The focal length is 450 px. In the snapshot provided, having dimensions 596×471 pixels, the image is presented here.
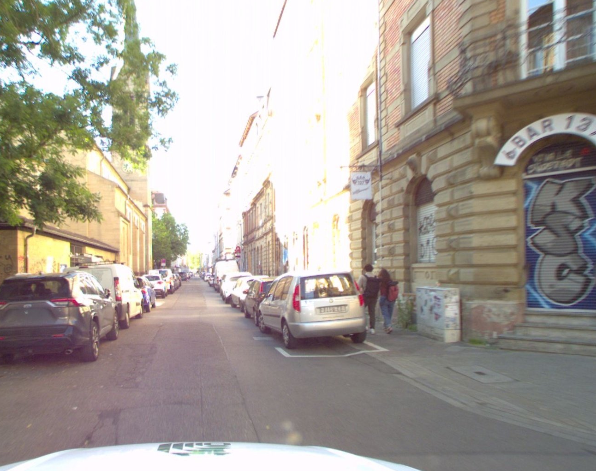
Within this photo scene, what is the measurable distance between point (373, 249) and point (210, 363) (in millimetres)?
9779

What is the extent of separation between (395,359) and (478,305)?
7.85 feet

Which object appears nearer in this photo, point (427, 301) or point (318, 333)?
point (318, 333)

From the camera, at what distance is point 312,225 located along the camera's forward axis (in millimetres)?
22314

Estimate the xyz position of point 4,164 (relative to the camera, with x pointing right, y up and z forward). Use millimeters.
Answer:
(-5653, 1399, 7695)

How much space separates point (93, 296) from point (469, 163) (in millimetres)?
7972

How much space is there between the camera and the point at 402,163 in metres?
13.2

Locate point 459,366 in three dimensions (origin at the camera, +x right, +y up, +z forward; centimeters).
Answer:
(243, -211, 785)

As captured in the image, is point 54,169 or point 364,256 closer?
point 54,169

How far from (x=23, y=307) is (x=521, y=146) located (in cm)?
921

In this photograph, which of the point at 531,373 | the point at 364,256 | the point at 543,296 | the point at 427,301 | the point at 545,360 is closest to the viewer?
the point at 531,373

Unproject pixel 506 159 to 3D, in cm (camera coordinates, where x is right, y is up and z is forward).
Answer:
(361, 132, 958)

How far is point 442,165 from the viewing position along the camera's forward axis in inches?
440

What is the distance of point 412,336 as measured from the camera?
10.9 metres

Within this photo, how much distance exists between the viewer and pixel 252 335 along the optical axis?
11.7 metres

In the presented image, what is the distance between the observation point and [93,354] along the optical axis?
7.30 metres

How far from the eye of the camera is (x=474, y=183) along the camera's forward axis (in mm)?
10174

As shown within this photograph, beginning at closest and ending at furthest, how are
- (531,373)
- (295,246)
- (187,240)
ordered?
1. (531,373)
2. (295,246)
3. (187,240)

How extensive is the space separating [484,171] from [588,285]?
2666mm

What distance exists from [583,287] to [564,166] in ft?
7.19

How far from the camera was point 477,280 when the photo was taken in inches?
393

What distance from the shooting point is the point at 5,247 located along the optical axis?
14471 mm

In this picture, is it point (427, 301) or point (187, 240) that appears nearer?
point (427, 301)
